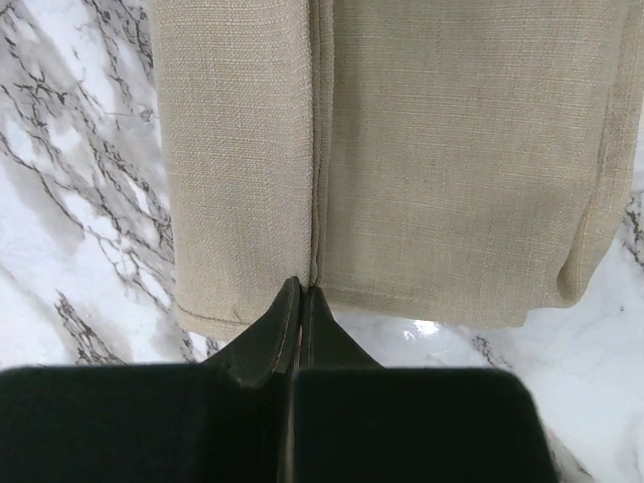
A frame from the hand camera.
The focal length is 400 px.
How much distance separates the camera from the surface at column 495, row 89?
0.139 m.
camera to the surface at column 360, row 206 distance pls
0.164 m.
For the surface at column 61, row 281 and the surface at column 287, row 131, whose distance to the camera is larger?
The surface at column 61, row 281.
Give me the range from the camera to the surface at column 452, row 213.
0.155 m.
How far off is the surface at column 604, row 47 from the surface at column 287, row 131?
0.109 m.
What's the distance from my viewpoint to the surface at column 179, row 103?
0.148 m.
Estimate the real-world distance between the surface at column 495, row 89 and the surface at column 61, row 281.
0.233 m.
